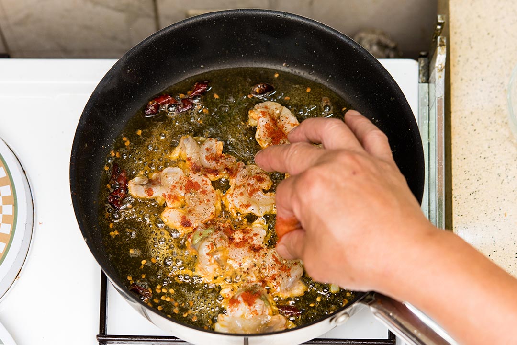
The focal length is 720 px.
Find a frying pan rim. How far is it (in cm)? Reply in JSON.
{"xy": [193, 21], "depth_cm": 58.5}
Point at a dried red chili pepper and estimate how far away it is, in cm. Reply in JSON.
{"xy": [120, 186], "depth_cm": 58.2}
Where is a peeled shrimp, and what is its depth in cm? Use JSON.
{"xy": [179, 197], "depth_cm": 57.2}
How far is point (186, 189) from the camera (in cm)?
57.2
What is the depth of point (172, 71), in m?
0.620
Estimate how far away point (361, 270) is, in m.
0.428
